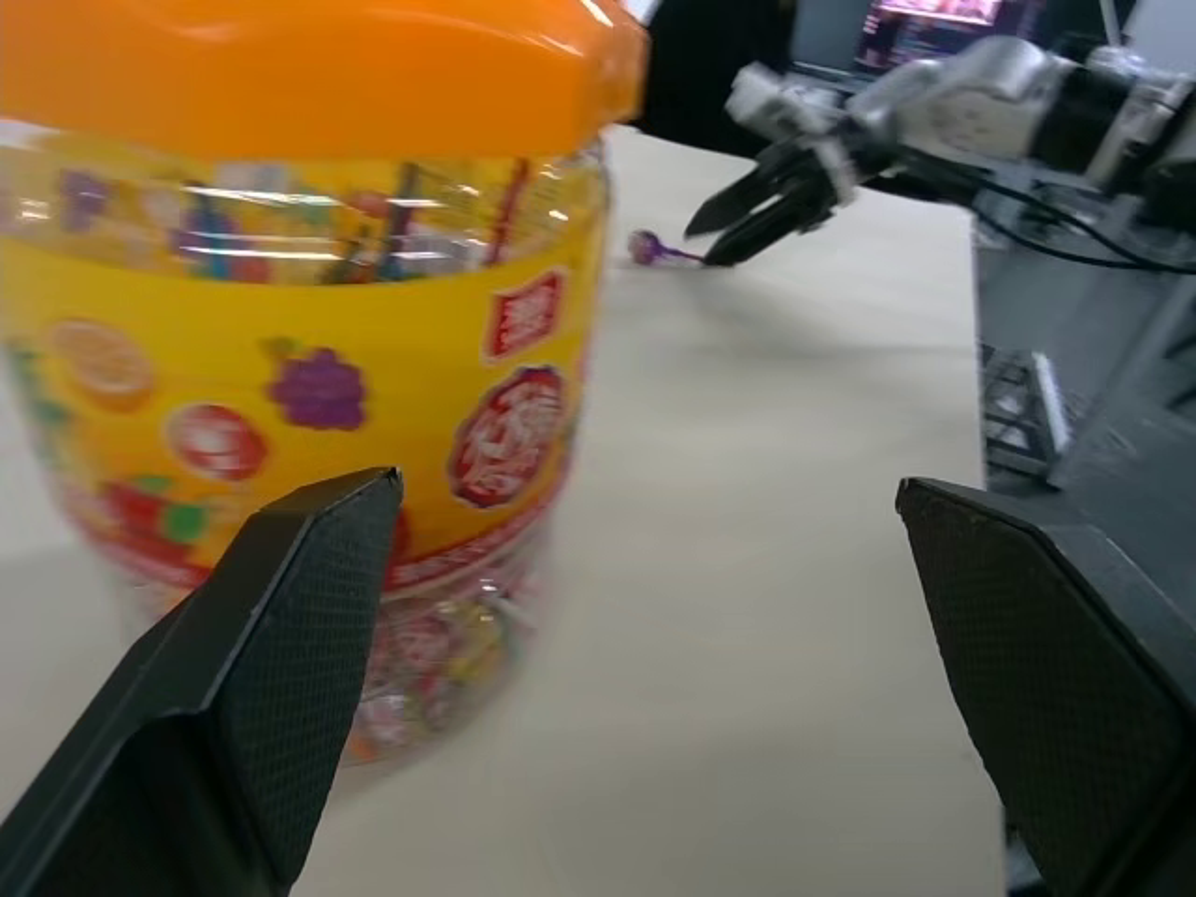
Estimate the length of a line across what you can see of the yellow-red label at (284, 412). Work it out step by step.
True span ≈ 11.3 cm
Edge pixels: (31, 423), (580, 401)
Span in pixels = √((580 − 31)² + (423 − 401)²) = 549 px
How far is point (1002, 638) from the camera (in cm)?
7.6
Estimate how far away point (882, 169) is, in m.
0.464
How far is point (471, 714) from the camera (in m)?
0.235
